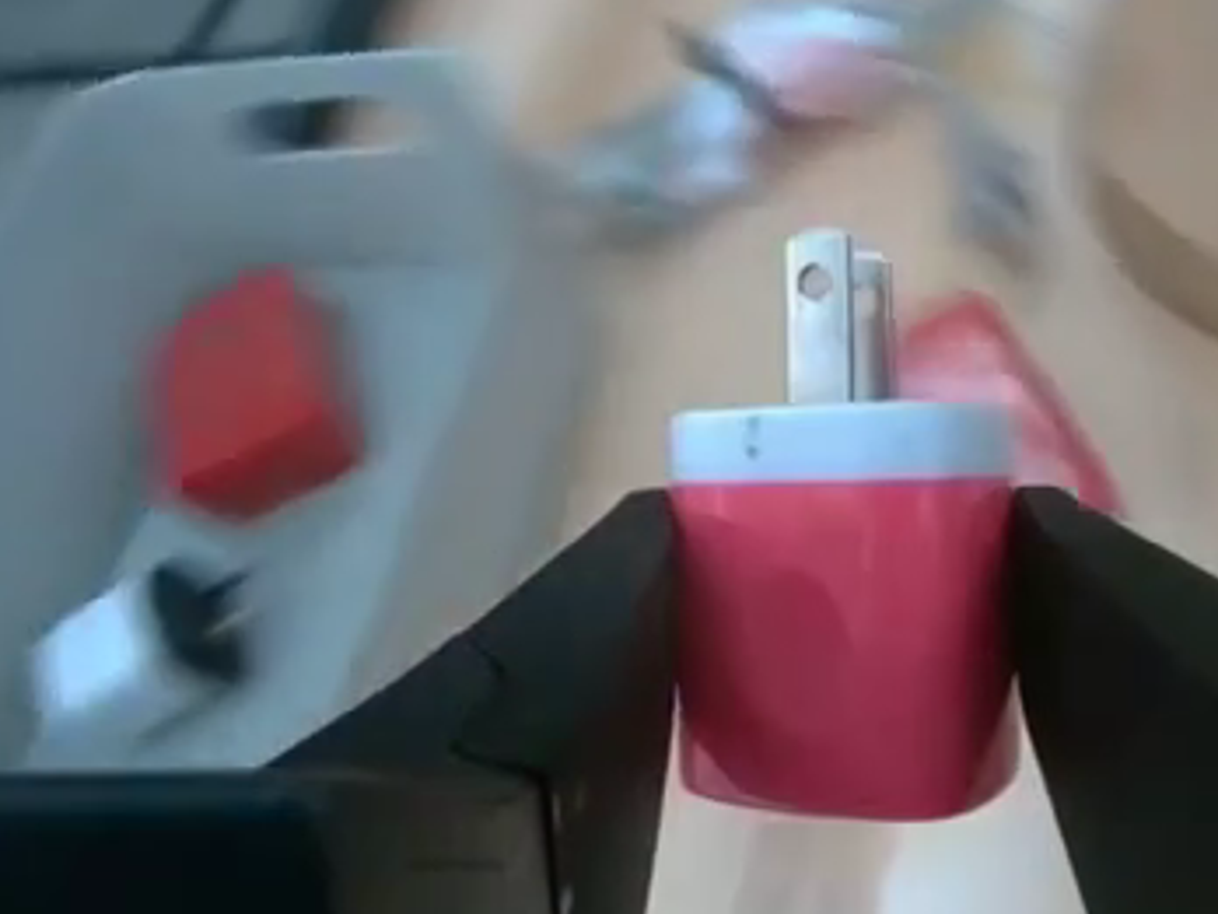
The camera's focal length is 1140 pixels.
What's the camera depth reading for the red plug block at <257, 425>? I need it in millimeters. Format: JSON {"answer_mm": 296}
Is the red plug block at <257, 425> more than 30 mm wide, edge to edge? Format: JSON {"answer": true}
